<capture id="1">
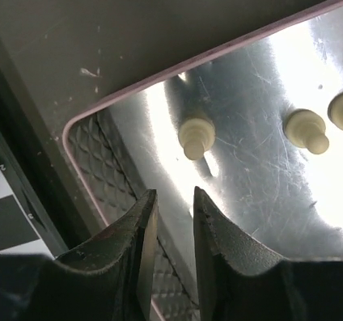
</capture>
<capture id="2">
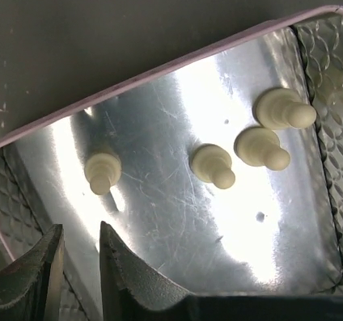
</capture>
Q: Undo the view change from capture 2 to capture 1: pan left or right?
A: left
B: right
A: B
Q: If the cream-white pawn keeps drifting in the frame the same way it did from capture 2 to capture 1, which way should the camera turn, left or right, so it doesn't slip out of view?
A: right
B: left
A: A
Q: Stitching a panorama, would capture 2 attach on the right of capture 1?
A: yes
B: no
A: A
